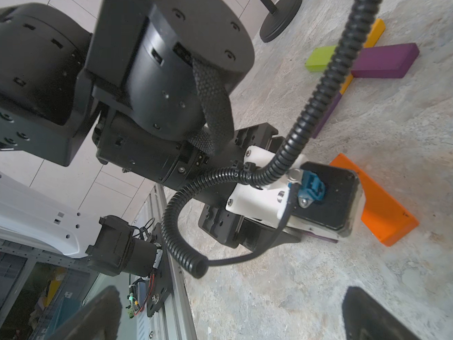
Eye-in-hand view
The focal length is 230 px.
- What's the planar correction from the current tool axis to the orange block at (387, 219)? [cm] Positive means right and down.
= (12.2, 2.8)
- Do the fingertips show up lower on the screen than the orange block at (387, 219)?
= yes
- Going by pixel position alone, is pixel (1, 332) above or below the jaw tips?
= below
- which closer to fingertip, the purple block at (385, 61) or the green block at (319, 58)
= purple block
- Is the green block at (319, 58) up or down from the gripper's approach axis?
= up
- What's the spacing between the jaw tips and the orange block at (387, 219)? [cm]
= 15.0
